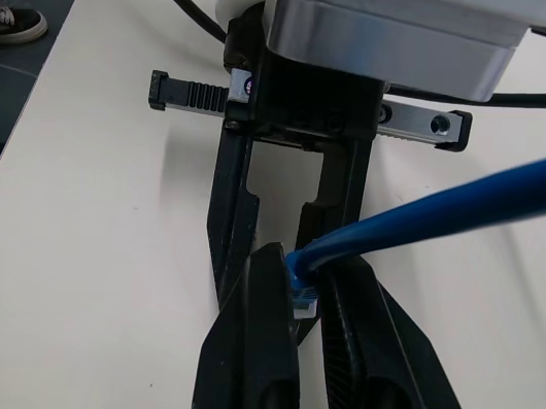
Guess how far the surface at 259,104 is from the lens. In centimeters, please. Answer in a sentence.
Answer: The distance between the lens and the surface at 259,104 is 11.6 cm.
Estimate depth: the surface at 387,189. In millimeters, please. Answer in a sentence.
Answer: The depth of the surface at 387,189 is 204 mm.
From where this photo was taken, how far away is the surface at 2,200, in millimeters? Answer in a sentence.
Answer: The camera sees the surface at 2,200 at a depth of 165 mm.
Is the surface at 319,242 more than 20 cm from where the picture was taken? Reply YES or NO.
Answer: NO.
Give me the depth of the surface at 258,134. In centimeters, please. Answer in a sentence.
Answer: From the lens, the surface at 258,134 is about 12.9 cm away.
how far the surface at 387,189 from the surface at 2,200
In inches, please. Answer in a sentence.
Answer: The vector from the surface at 387,189 to the surface at 2,200 has a length of 6.9 in.
